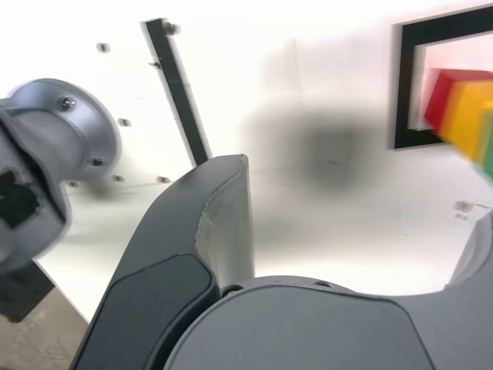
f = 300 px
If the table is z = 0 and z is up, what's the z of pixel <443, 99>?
around 3.1cm
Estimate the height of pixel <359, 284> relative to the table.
around 0.0cm
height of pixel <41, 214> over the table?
around 9.7cm
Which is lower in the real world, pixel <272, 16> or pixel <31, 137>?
pixel <272, 16>
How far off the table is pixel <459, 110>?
around 5.5cm
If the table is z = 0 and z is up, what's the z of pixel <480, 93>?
around 6.3cm
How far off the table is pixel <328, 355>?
around 23.4cm
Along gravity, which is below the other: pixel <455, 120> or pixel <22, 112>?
pixel <22, 112>
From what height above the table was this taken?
around 26.0cm
